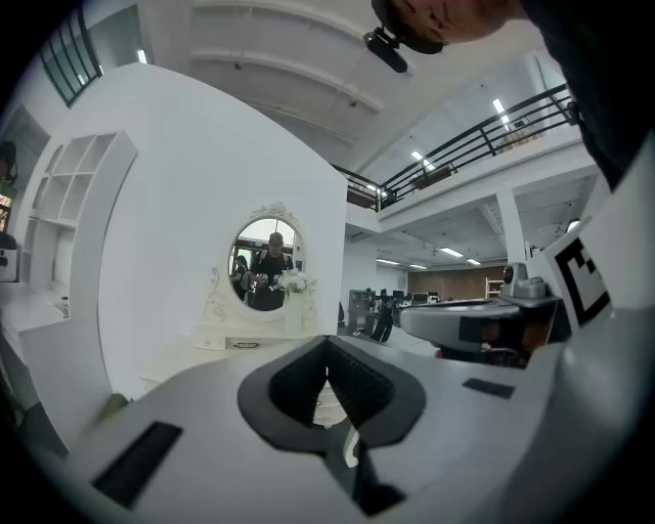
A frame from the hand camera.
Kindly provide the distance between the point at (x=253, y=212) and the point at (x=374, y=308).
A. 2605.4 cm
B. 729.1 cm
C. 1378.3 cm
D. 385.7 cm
D
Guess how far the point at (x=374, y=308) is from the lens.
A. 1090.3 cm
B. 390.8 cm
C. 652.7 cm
B
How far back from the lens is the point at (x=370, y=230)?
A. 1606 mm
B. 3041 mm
B
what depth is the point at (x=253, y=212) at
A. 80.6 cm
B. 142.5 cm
A
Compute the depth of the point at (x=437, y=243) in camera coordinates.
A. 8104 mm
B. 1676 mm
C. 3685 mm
C
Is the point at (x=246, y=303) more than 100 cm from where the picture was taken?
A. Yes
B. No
B
